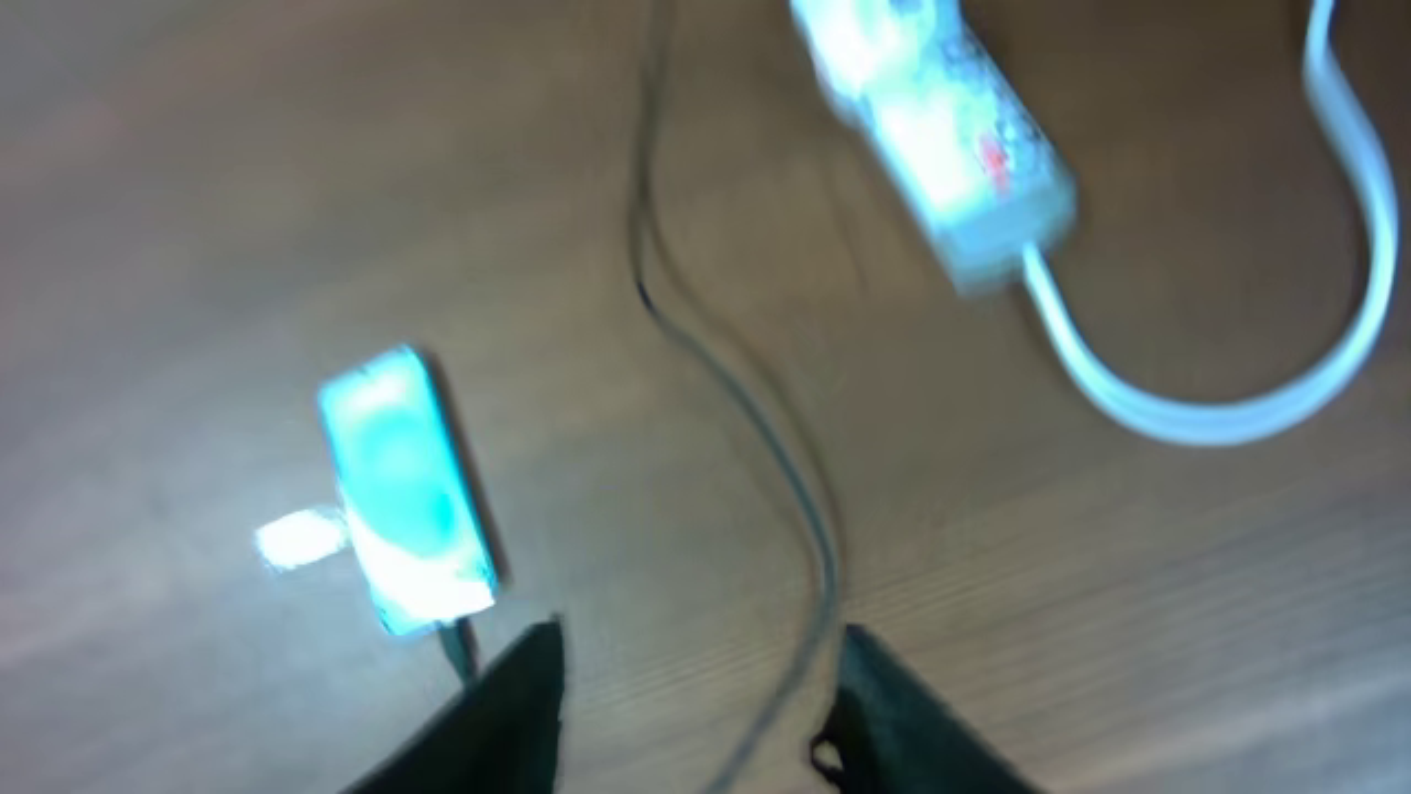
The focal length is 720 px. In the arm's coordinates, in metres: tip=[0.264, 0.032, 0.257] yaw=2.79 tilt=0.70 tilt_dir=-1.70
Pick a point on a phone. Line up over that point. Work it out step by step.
Phone: at (404, 484)
Where the gripper would land: (798, 603)
Offset right in the picture: about -0.215 m
Offset up in the picture: about 0.061 m
Picture right, in the arm's axes = (cos(yaw), sin(yaw)) = (cos(2.79), sin(2.79)) = (-0.939, 0.344)
Picture up, in the arm's axes = (-sin(yaw), cos(yaw)) = (-0.344, -0.939)
Move = offset right * picture right + offset up * picture up = -0.215 * (-0.939, 0.344) + 0.061 * (-0.344, -0.939) = (0.181, -0.131) m
Goal = tip + move = (0.264, 0.032) + (0.181, -0.131) = (0.445, -0.099) m
Distance to move = sqrt(0.181^2 + (-0.131)^2) = 0.223 m
Lined up to begin with (within 0.02 m)? 0.223 >= 0.02, so no
